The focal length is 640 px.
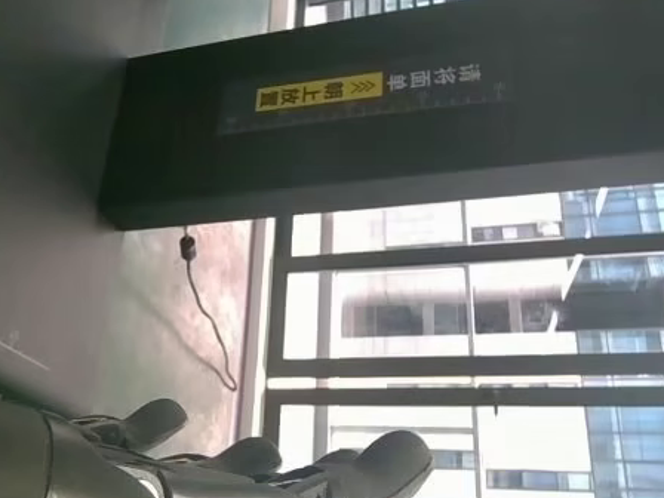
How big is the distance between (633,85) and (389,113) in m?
0.14

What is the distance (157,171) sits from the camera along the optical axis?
0.44 metres

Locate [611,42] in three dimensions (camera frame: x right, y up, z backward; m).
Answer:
(0.162, 0.121, -0.406)

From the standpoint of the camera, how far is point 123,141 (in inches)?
17.99

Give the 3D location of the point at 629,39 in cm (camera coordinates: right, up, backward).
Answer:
(17.1, 12.2, -40.3)

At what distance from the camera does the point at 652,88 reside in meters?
0.39

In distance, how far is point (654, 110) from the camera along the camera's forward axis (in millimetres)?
380

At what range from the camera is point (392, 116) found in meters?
0.41

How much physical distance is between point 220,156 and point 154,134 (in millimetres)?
59

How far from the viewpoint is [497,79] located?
0.41 metres

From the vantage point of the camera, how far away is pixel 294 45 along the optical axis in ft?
1.51

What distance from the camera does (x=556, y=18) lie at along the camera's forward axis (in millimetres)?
421

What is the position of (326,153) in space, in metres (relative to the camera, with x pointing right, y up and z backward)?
(-0.005, 0.060, -0.413)

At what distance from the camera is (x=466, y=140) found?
39.7 centimetres

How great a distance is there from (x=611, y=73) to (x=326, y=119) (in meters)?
0.17
